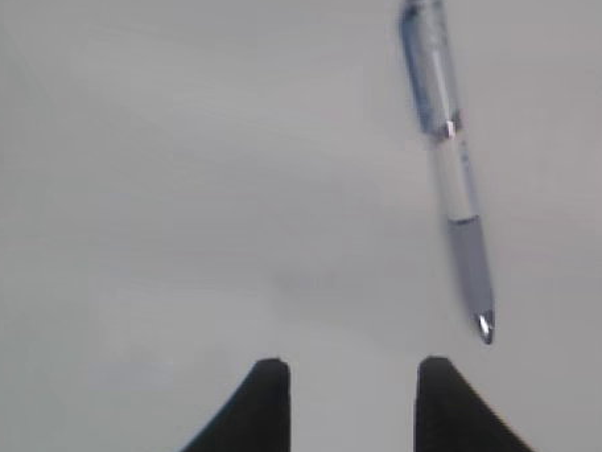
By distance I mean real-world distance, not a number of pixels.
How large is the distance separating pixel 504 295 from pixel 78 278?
0.167 meters

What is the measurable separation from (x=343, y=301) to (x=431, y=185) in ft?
0.188

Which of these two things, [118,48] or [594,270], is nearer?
[118,48]

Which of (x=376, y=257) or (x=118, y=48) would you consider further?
(x=376, y=257)

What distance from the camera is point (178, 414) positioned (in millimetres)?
266

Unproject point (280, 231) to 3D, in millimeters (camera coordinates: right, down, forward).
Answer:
(-8, 2, 249)

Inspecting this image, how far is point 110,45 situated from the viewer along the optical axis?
0.230 metres

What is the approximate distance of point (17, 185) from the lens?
0.241 m

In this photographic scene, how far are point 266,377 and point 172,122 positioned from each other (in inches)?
5.82

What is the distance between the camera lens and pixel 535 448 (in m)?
0.279

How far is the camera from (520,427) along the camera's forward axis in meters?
0.276

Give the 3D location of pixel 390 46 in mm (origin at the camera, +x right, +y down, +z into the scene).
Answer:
(32, -64, 233)

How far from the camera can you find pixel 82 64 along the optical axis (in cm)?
23.1

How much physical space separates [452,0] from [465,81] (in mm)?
29

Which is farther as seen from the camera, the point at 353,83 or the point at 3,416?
the point at 3,416

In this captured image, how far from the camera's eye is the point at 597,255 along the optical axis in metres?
0.258

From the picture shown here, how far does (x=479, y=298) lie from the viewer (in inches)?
10.01

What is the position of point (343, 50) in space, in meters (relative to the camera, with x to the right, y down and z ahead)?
(0.015, -0.063, 0.233)

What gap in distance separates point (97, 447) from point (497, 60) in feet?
0.713

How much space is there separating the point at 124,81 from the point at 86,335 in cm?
9.7

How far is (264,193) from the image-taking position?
0.803 ft
